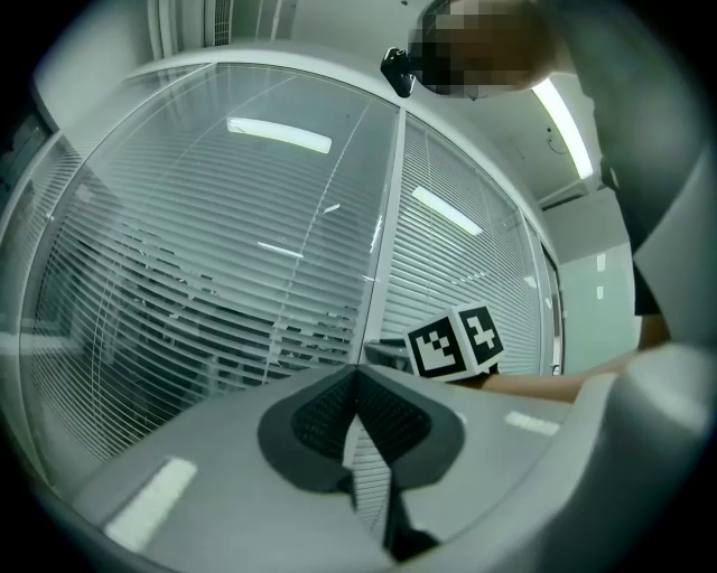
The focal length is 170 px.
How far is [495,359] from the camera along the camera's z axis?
0.418 feet

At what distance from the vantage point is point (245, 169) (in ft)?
1.020

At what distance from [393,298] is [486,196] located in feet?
2.845

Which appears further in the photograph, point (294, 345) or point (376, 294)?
point (376, 294)

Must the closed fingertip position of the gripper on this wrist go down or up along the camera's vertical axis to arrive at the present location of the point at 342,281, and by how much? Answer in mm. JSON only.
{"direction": "up", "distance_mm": 60}

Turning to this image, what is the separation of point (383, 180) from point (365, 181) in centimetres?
6.1

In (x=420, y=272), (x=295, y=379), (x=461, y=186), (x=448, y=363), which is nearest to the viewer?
(x=295, y=379)

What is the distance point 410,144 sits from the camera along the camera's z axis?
0.575 meters

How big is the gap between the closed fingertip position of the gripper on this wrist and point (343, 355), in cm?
22.2

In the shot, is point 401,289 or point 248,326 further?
point 401,289

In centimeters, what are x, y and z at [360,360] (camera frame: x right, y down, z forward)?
(0.3, 14.3, 30.0)

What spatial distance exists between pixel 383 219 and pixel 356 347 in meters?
0.301

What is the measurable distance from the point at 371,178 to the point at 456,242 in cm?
33.8

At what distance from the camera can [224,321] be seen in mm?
249

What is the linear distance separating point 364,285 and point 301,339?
0.164 metres

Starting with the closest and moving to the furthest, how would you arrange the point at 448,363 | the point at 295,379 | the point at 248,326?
the point at 295,379, the point at 448,363, the point at 248,326

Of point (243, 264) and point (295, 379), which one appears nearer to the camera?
point (295, 379)

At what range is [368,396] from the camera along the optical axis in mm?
90

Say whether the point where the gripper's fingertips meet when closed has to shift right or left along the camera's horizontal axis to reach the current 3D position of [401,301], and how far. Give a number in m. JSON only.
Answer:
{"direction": "right", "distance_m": 0.090}

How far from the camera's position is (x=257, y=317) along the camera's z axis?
0.896ft

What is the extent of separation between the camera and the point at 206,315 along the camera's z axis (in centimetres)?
23.8

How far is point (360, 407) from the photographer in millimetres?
96

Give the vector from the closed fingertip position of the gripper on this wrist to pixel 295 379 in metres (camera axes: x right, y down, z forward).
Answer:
(-0.041, -0.004, -0.032)

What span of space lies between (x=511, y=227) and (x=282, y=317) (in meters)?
1.206

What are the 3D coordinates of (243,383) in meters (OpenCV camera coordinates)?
(-0.202, 0.174, 0.239)

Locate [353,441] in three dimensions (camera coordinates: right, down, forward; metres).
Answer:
(-0.010, 0.311, 0.263)

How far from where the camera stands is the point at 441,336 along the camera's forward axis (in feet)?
0.471
